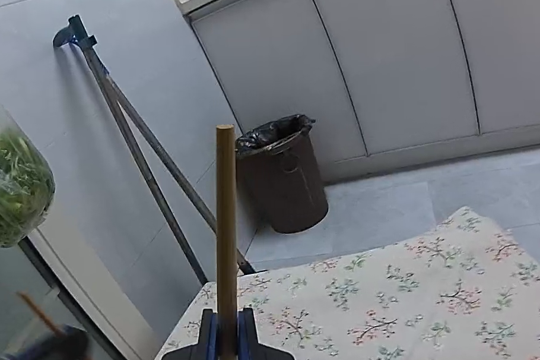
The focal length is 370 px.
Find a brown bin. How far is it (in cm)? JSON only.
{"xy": [279, 172], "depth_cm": 103.0}
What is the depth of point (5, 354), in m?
0.37
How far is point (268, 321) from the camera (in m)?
0.49
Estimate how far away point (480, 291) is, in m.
0.36
